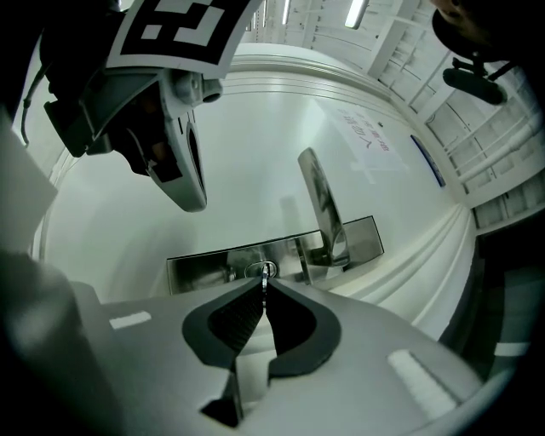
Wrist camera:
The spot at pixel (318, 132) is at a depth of 26 centimetres.
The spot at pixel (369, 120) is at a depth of 33 centimetres.
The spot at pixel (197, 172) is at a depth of 12 centimetres.
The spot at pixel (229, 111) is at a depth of 26 centimetres.
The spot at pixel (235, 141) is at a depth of 22 centimetres.
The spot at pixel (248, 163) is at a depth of 21 centimetres.
